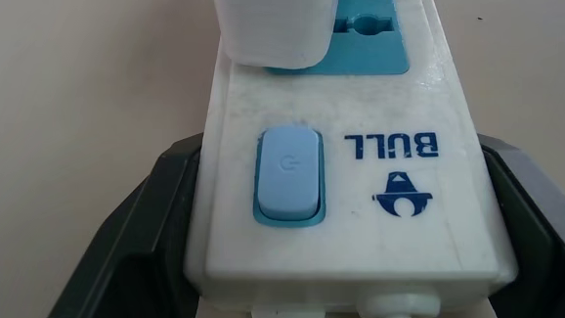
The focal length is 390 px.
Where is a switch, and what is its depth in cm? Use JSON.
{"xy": [288, 161], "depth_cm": 7.1}
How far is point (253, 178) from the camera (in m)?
0.072
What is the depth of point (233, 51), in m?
0.084
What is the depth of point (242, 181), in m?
0.072
